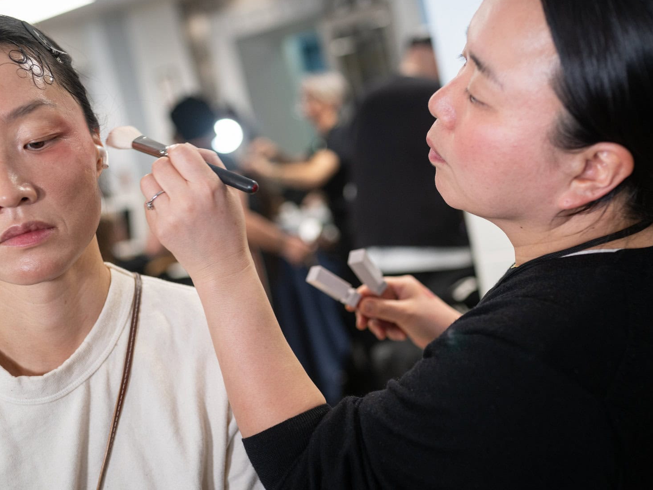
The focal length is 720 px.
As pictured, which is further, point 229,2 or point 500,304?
point 229,2

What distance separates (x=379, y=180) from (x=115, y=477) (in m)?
1.74

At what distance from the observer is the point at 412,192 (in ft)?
7.84

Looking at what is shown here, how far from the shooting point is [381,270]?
8.43ft

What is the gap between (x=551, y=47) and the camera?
72 centimetres

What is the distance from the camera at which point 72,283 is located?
92cm

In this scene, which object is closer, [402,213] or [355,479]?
[355,479]

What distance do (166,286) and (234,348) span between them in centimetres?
25

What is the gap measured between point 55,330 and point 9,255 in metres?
0.13

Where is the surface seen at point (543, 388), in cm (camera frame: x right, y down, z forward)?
(21, 14, 71)

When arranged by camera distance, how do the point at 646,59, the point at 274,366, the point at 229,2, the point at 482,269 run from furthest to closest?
the point at 229,2 → the point at 482,269 → the point at 274,366 → the point at 646,59

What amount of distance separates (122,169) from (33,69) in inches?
263

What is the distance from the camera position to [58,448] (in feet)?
2.82

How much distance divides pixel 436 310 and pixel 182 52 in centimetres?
683

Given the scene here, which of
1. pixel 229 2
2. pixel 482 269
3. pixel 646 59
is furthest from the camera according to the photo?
pixel 229 2

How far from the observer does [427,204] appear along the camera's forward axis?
7.79 feet

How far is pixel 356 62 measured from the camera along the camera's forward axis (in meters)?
6.92

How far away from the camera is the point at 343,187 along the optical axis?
11.9 ft

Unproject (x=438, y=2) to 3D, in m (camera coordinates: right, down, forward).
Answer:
(0.32, -0.69, 2.05)

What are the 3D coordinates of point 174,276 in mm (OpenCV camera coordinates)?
(-741, 151, 3478)

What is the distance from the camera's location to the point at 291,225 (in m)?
4.45

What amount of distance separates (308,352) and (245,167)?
1176 mm
